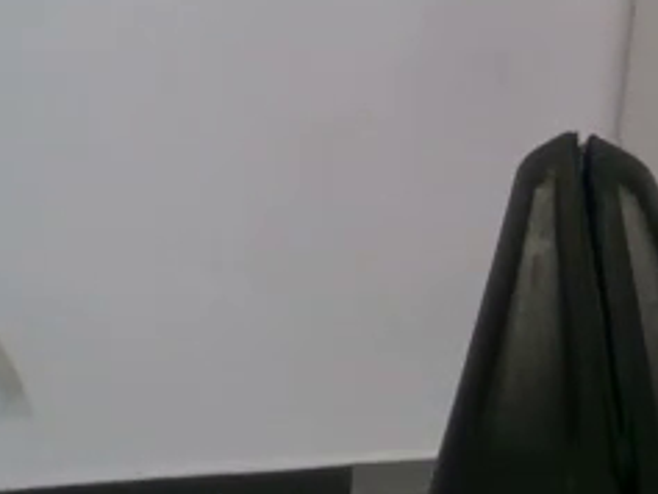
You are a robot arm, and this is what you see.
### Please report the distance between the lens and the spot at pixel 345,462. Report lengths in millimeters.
887 mm.

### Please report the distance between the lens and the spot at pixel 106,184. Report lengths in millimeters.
658 mm.

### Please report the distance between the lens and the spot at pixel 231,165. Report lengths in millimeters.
643 mm.

